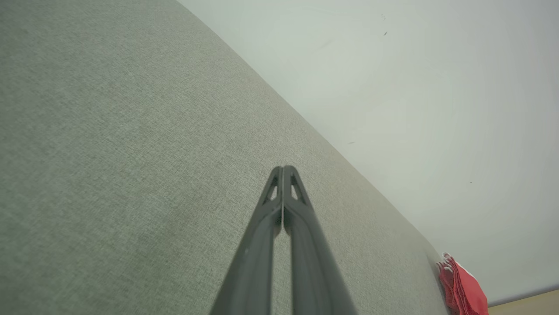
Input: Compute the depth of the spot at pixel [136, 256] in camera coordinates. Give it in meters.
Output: roughly 0.133 m
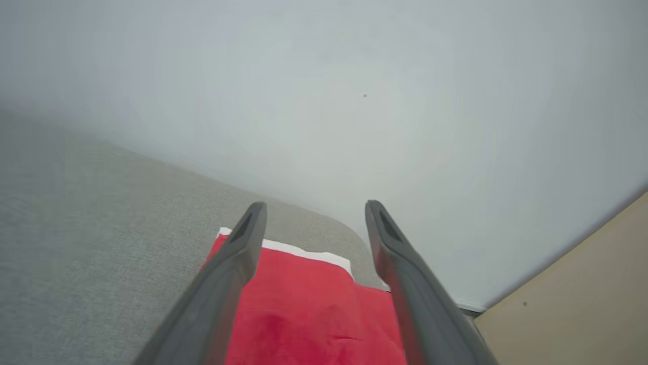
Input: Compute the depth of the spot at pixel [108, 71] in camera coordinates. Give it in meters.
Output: roughly 0.401 m
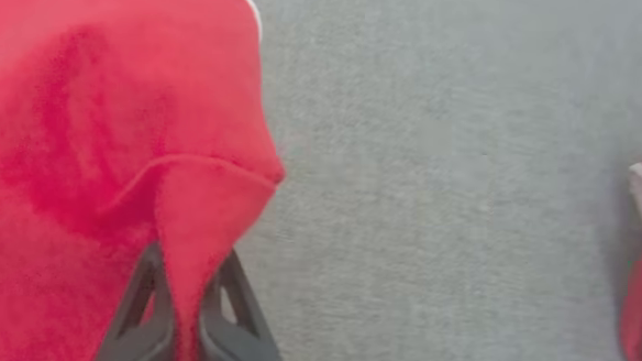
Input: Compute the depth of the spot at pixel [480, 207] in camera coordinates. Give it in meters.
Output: roughly 0.207 m
